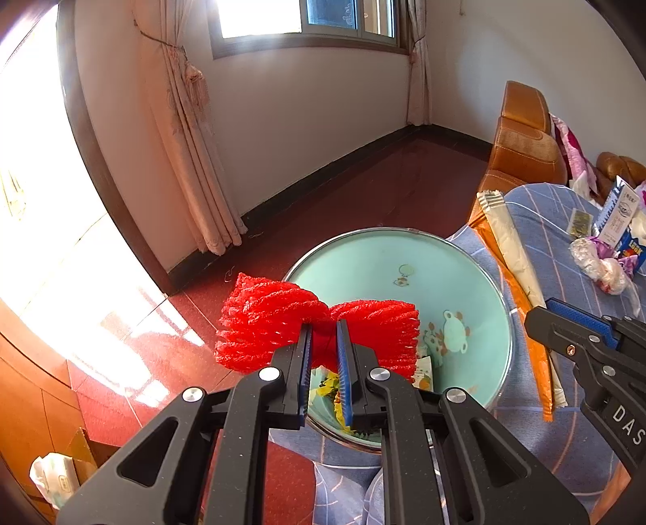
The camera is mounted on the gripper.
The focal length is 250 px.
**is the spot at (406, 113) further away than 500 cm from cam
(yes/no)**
No

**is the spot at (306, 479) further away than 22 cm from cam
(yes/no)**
Yes

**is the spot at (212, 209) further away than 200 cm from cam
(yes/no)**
No

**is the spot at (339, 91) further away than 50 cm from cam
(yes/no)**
Yes

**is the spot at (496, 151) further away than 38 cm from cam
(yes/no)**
Yes

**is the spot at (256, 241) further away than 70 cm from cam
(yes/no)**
Yes

